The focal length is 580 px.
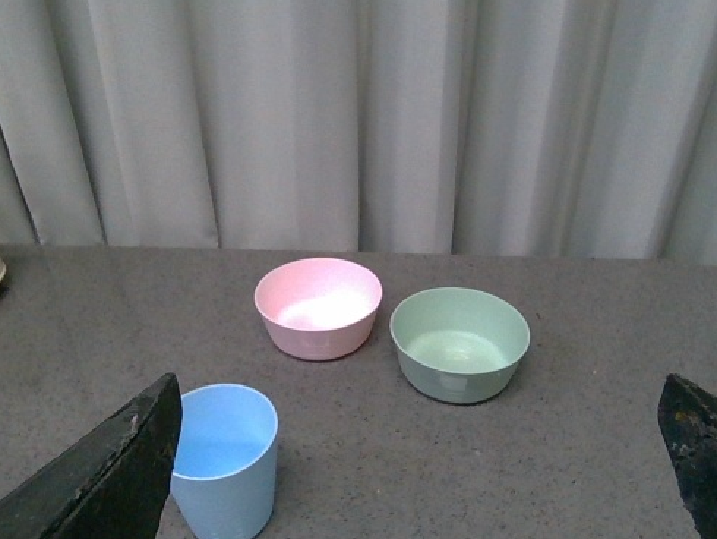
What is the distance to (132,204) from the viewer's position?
67.9cm

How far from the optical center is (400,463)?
435 millimetres

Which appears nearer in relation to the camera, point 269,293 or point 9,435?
point 9,435

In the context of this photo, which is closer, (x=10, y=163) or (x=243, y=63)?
(x=243, y=63)

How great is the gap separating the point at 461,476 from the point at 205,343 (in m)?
0.269

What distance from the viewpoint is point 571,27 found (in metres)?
0.572

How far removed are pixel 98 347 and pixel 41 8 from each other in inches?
13.42

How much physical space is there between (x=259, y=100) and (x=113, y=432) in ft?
1.895

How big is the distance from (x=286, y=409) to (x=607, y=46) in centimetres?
50.1

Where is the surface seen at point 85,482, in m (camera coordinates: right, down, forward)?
(-0.034, 0.026, 0.073)

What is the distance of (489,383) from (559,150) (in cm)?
31.7

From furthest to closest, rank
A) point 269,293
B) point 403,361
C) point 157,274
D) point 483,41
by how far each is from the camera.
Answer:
point 157,274 → point 483,41 → point 269,293 → point 403,361

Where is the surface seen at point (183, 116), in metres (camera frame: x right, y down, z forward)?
(-0.189, -0.165, 0.625)

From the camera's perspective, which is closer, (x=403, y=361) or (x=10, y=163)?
(x=403, y=361)

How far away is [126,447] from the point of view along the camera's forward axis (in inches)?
3.14

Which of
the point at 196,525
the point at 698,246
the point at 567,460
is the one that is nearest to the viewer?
the point at 196,525

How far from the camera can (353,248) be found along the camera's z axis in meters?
0.722

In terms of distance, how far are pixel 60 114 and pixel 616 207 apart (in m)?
0.642

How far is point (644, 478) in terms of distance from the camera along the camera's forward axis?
423mm

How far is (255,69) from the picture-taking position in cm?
60.0

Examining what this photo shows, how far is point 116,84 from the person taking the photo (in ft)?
1.938

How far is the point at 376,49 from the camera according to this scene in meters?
0.609

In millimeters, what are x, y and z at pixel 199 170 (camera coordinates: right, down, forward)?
(-182, -113, 666)
